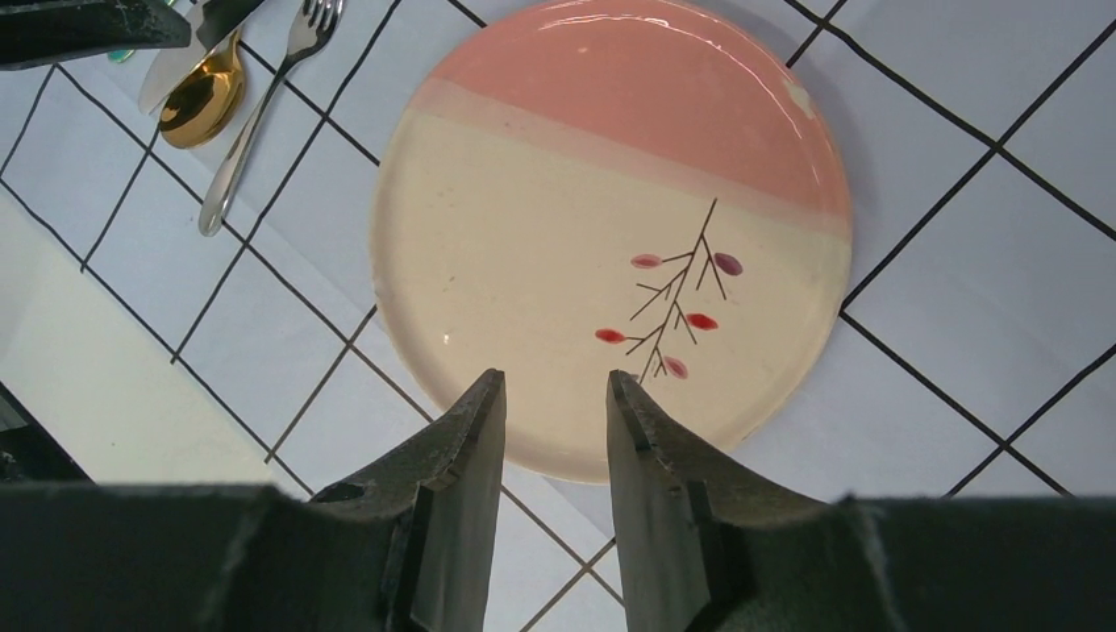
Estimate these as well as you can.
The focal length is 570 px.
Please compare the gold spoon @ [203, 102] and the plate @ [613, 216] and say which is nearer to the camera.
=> the plate
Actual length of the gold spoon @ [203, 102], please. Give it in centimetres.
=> 5.4cm
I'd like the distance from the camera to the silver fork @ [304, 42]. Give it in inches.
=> 11.2in
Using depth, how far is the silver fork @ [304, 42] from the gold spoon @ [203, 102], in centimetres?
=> 6.1cm
